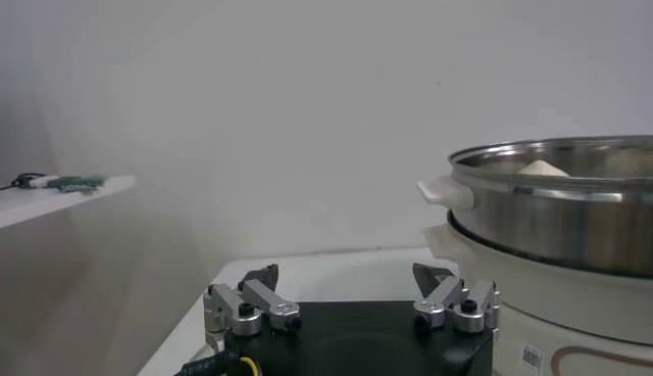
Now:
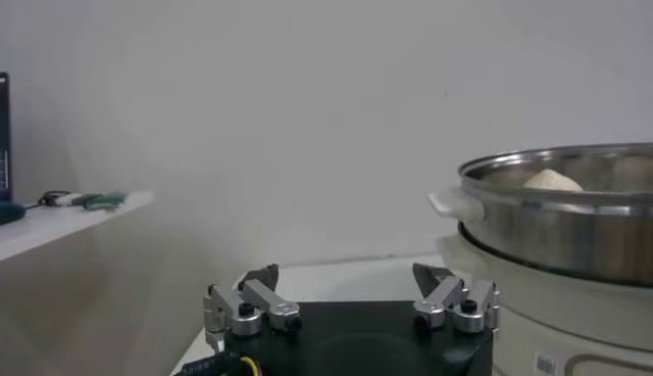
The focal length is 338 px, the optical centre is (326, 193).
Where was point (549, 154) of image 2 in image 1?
[542, 146]
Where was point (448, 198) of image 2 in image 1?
[437, 186]
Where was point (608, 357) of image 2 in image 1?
[595, 349]
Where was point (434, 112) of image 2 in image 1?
[426, 102]
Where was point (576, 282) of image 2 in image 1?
[566, 272]
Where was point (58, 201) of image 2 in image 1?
[33, 183]
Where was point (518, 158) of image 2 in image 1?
[510, 149]
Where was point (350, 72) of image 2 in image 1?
[342, 57]
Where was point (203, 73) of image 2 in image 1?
[190, 54]
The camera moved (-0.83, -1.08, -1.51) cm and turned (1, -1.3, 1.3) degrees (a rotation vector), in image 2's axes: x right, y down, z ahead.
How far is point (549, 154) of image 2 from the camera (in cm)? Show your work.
Match in image 1: (542, 146)
Lens distortion: small
With the camera's turn undone = (542, 146) rotated by (-1, 1.3, -1.3) degrees = (551, 146)
Shift in y = 146 - 154 = -8 px, too small to triangulate
Depth ≈ 47.7 cm
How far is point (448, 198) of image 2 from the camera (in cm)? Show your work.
Match in image 1: (437, 186)
Lens distortion: small
With the camera's turn undone = (437, 186) rotated by (-1, 1.3, -1.3) degrees = (445, 189)
Shift in y = 189 - 198 = -9 px, too small to triangulate
Depth ≈ 38.6 cm
